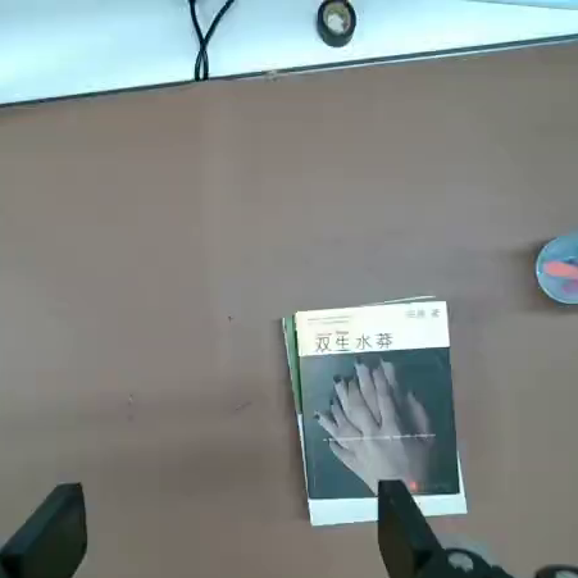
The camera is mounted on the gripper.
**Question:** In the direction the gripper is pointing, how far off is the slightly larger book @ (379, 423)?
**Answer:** 38.0 centimetres

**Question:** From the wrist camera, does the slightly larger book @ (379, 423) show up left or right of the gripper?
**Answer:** Right

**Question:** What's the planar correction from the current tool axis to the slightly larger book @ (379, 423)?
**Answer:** 13.6 centimetres to the right and 11.5 centimetres down

